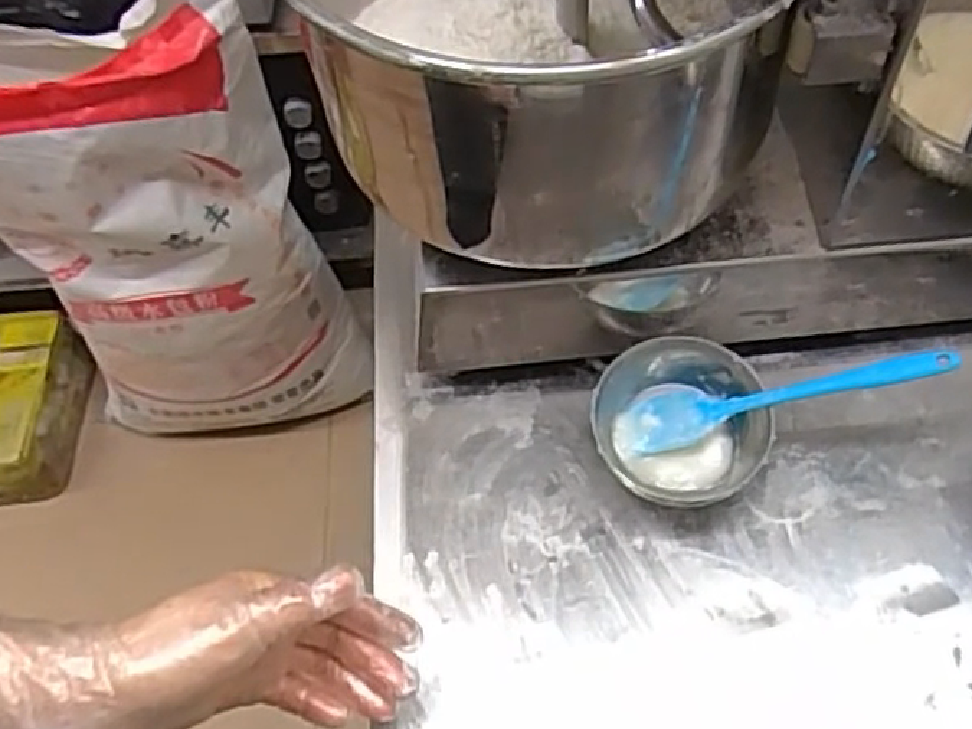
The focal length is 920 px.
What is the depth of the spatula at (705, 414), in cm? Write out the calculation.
Opposite edges: (613, 430), (961, 358)
Physical size ≈ 22.5 cm
Size in pixels = √((961 - 613)² + (430 - 358)²) = 355 px
Distance from the camera = focal length × physical size / size in pixels = 920 × 22.5 / 355 = 58.3 cm
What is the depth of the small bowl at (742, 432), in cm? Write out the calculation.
Opposite edges: (589, 422), (775, 422)
Physical size ≈ 12.2 cm
Size in pixels = 775 - 589 = 186 px
Distance from the camera = focal length × physical size / size in pixels = 920 × 12.2 / 186 = 60.3 cm
